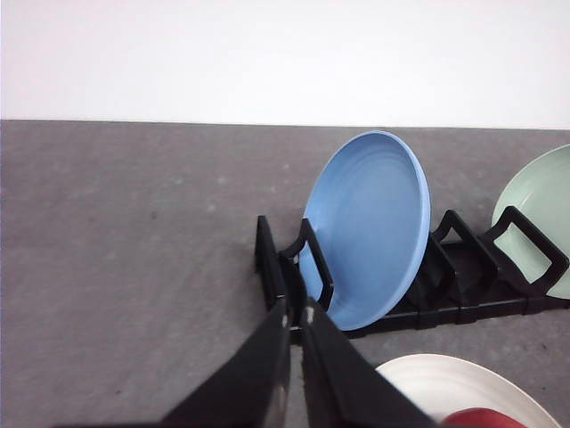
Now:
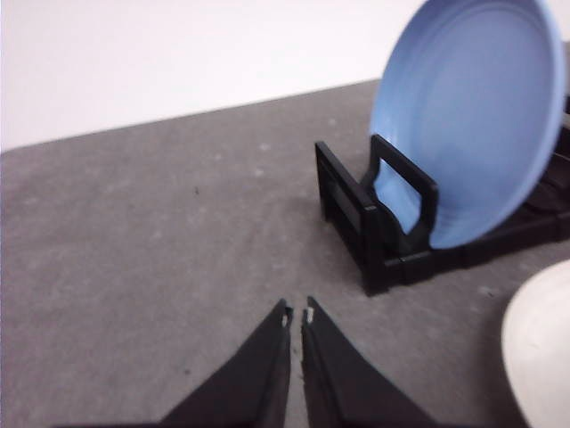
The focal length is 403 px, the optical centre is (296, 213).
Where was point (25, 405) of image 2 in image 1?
out of view
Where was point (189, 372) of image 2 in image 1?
[119, 392]
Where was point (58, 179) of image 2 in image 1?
[26, 171]
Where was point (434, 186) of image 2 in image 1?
[331, 284]
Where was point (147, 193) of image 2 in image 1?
[108, 208]
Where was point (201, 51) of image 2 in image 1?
[183, 71]
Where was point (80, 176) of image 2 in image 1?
[48, 173]
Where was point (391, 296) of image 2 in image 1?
hidden
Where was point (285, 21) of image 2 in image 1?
[264, 62]
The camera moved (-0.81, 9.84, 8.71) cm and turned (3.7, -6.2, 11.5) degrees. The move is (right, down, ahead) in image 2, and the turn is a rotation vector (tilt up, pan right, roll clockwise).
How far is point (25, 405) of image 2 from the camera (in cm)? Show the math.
Same point in image 1: out of view, so can't triangulate
Depth ≈ 26.7 cm
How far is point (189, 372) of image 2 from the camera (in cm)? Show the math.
Same point in image 1: (119, 392)
Lens distortion: small
Corrected for the turn = (119, 392) rotated by (-3.7, 6.2, -11.5) degrees = (205, 445)
Disparity in y = 445 - 372 = 73 px
Pixels from centre = 445 - 213 = 232 px
Depth = (focal length * move down - pixels from centre * move ahead) / disparity = (403 * 9.84 - 232 * 8.71) / 73 = (3965.52 - 2020.72) / 73 = 1944.8 / 73 = 26.6 cm
